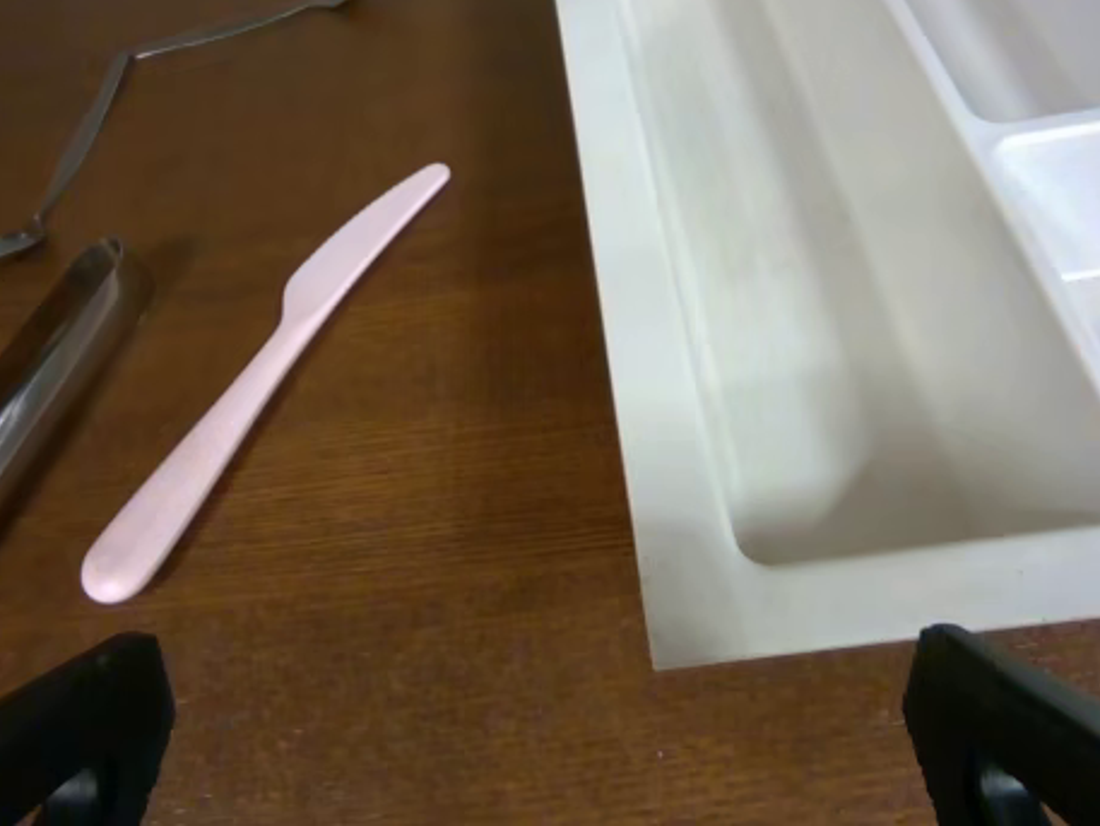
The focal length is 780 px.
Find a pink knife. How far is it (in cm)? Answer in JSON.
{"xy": [121, 562], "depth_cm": 21.5}
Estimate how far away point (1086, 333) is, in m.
0.159
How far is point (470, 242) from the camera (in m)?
0.261
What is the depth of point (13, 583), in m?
0.222
